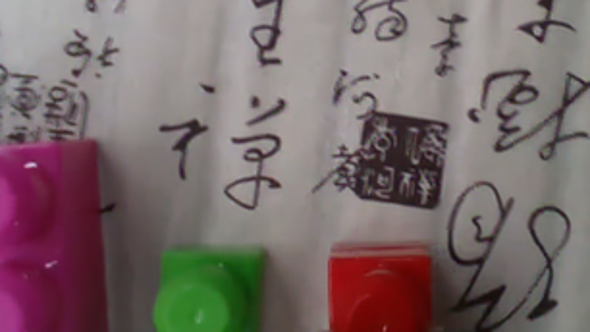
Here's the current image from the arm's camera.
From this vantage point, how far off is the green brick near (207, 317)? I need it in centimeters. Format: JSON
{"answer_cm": 27}

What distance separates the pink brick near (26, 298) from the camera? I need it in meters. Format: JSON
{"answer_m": 0.25}

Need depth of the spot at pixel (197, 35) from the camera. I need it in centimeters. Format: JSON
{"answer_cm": 30}

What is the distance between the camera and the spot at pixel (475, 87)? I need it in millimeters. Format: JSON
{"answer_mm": 295}

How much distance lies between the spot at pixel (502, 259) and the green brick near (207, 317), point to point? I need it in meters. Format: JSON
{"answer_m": 0.10}

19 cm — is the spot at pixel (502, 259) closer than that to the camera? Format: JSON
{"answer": false}

